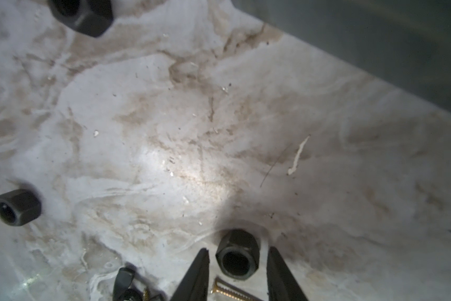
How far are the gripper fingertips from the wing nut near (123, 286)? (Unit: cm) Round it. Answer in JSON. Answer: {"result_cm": 9}
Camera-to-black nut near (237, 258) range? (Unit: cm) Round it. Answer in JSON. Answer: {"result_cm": 10}
